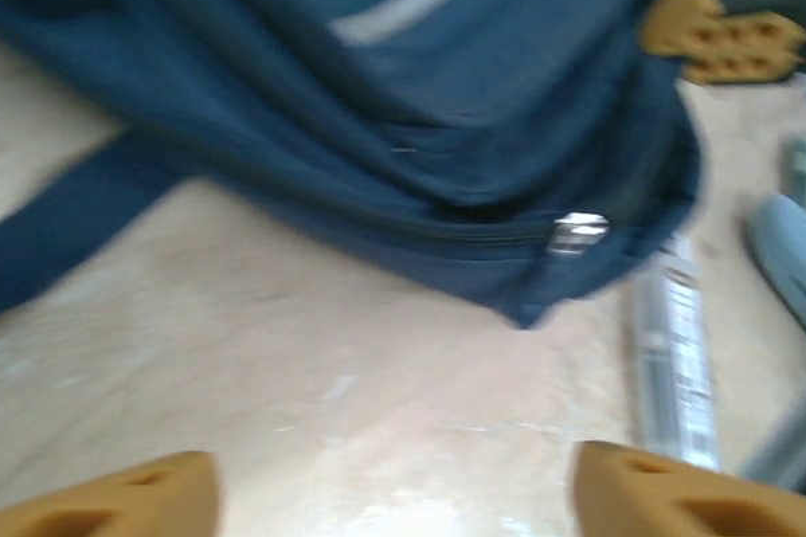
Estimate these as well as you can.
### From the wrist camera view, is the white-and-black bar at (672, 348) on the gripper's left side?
No.

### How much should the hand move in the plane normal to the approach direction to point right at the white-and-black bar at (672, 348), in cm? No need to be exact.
15 cm right / 8 cm down.

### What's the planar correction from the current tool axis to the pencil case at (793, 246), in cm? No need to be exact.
28 cm right / 7 cm down.

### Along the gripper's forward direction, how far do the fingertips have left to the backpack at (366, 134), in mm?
~104 mm.

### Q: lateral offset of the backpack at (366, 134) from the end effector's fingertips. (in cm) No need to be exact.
1 cm left.

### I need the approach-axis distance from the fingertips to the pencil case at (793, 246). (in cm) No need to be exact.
~27 cm.

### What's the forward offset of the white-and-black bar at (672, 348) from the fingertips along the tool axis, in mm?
~165 mm.

